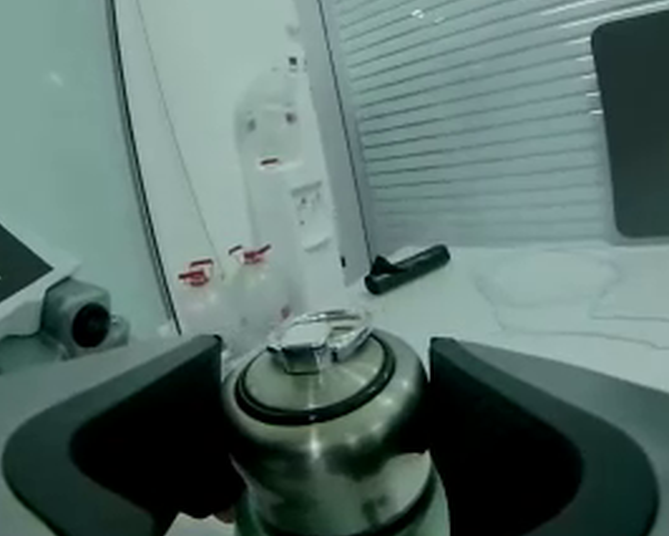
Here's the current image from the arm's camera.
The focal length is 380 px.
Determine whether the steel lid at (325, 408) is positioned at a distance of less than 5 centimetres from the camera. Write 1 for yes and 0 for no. 0
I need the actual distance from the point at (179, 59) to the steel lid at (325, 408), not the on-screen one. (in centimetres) My estimate is 179.1 centimetres.
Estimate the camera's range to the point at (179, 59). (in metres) Around 1.446 metres.
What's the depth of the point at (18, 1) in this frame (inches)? The depth is 30.7 inches.
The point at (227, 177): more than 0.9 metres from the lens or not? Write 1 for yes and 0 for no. 1
